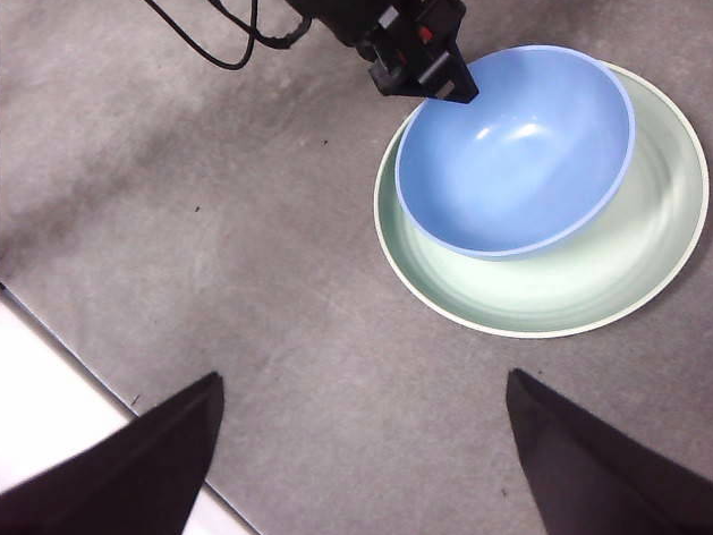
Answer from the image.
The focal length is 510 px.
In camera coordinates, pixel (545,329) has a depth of 11.8 in.
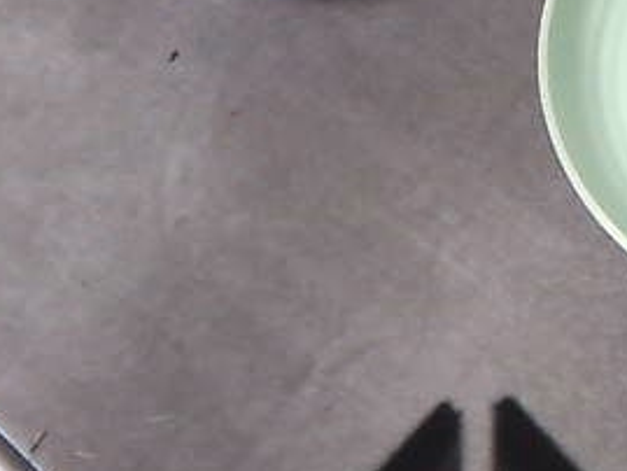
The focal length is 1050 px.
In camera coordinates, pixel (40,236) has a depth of 17.3 in.
